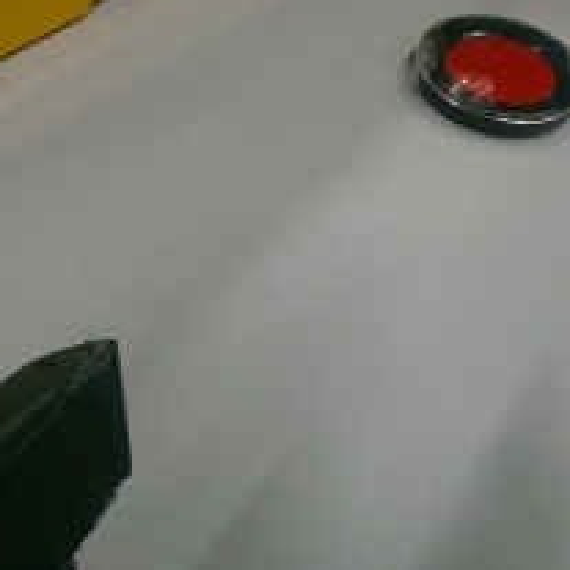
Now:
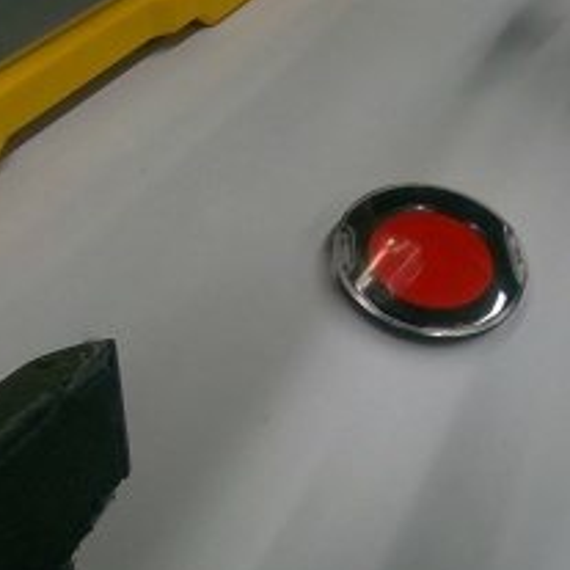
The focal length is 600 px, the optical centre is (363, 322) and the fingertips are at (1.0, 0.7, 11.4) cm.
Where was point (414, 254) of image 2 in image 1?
[485, 67]
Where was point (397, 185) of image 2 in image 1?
[471, 15]
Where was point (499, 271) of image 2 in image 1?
[562, 82]
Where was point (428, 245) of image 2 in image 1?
[497, 61]
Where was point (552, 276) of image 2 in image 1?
out of view
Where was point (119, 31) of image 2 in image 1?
out of view
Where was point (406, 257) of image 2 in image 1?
[478, 66]
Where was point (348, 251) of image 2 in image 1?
[428, 55]
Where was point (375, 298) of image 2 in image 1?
[452, 92]
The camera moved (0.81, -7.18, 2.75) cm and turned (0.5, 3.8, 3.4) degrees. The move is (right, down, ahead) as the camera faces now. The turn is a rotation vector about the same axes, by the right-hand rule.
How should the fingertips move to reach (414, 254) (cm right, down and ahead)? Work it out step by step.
Match in image 1: (485, 67)
Lens distortion: small
With the camera's turn undone = (485, 67) rotated by (-0.5, -3.8, -3.4) degrees = (429, 70)
Disparity in y = 70 - 254 = -184 px
Pixels from centre = 70 - 322 = -252 px
Depth = (focal length * move down - pixels from centre * move ahead) / disparity = (600 * (-7.18) - (-252) * 2.75) / (-184) = (-4308 - (-693)) / (-184) = -3615 / (-184) = 19.6 cm
Right of the camera = (x - centre x) * depth / focal length = (414 - 363) * 19.6 / 600 = 1.7 cm
Down from the camera = (y - centre y) * depth / focal length = (254 - 322) * 19.6 / 600 = -2.2 cm
Offset = (right, down, depth) - fingertips = (1.7, -2.2, 19.6) - (1.0, 0.7, 11.4) = (0.7, -2.9, 8.2) cm
If I closed now, would that point be between the fingertips? no
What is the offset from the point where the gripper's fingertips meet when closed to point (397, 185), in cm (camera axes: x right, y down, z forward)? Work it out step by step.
Match in image 1: (471, 15)
Lens distortion: small
With the camera's turn undone = (471, 15) rotated by (-0.5, -3.8, -3.4) degrees = (412, 20)
Disparity in y = 20 - 185 = -165 px
Pixels from centre = 20 - 322 = -302 px
Depth = (focal length * move down - pixels from centre * move ahead) / disparity = (600 * (-7.18) - (-302) * 2.75) / (-165) = (-4308 - (-830.5)) / (-165) = -3477.5 / (-165) = 21.1 cm
Right of the camera = (x - centre x) * depth / focal length = (397 - 363) * 21.1 / 600 = 1.2 cm
Down from the camera = (y - centre y) * depth / focal length = (185 - 322) * 21.1 / 600 = -4.8 cm
Offset = (right, down, depth) - fingertips = (1.2, -4.8, 21.1) - (1.0, 0.7, 11.4) = (0.2, -5.5, 9.7) cm
If I closed now, would that point be between the fingertips? no
